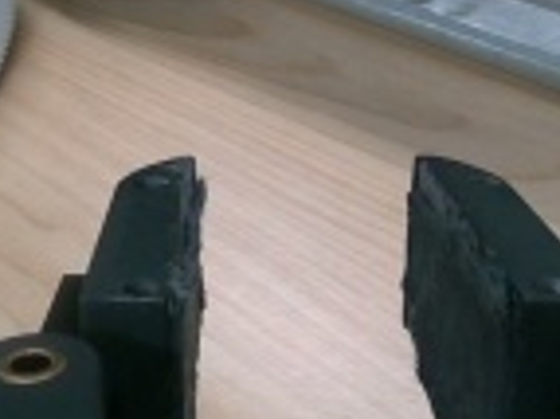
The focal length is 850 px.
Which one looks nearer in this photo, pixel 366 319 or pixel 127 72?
pixel 366 319

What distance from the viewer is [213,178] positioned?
0.850 feet

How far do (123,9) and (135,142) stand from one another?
66mm

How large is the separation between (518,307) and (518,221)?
1.6 cm

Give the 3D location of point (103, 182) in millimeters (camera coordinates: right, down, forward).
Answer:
(-56, -9, 268)

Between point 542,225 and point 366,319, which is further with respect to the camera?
point 366,319

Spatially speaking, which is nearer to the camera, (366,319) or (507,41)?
(366,319)

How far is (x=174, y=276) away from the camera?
0.079m

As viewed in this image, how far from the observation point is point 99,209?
26.2 cm

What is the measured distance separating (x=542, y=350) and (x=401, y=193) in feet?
0.547

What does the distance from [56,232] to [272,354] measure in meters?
0.083

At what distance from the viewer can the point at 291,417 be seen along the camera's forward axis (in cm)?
21.3

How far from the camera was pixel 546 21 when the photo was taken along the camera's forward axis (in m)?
0.262

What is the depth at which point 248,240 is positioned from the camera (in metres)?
0.244

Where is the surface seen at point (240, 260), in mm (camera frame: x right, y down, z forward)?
(-11, 14, 241)

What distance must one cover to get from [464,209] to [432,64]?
183 millimetres

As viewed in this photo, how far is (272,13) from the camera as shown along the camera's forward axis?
0.293 metres

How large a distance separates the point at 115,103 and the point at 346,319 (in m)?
0.115

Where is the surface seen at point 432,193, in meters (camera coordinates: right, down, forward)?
(0.017, -0.002, 0.098)

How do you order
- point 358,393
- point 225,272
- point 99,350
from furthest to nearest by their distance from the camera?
point 225,272 > point 358,393 > point 99,350

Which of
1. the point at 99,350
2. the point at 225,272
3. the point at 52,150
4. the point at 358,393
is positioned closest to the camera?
the point at 99,350

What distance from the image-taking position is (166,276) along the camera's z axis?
0.078 metres

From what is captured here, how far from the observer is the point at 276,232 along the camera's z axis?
244mm
